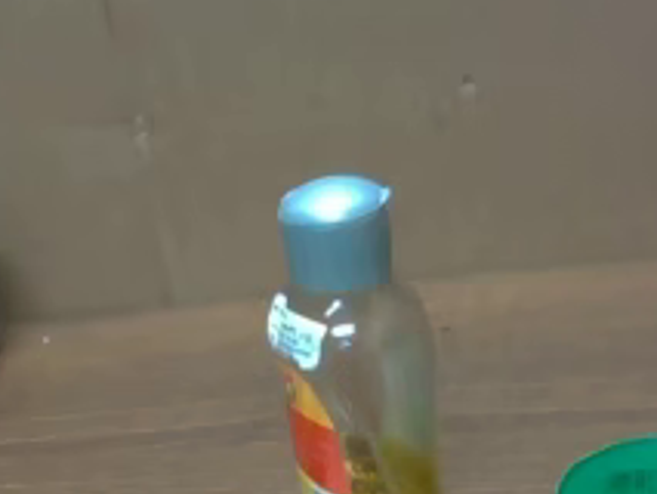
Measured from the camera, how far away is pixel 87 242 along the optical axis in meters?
0.642

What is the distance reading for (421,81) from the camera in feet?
1.951

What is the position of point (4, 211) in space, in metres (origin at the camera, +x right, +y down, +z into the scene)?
(-0.212, -0.024, 0.638)

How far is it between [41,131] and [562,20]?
12.10 inches

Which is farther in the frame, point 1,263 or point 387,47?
point 1,263

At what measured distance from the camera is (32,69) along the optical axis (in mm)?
604

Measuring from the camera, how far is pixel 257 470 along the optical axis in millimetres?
461

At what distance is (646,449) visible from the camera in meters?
0.295

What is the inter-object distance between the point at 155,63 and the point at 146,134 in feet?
0.143

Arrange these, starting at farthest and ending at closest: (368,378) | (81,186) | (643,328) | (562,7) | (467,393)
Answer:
(81,186), (562,7), (643,328), (467,393), (368,378)

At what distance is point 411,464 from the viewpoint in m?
0.309

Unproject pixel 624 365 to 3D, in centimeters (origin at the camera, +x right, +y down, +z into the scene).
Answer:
(13.9, 5.8, 50.9)

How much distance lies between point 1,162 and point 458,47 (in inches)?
11.24

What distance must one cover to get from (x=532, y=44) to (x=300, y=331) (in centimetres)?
33.9

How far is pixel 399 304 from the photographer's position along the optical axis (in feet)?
0.978

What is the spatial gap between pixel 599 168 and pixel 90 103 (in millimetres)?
298

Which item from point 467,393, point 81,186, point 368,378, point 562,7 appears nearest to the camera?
point 368,378

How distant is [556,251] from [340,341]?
0.357 metres

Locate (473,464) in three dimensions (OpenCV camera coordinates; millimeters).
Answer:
(61, 95, 445)

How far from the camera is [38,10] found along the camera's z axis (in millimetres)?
592

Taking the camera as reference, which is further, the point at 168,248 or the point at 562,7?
the point at 168,248

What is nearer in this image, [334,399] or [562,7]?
[334,399]

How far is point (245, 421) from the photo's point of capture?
50.1cm
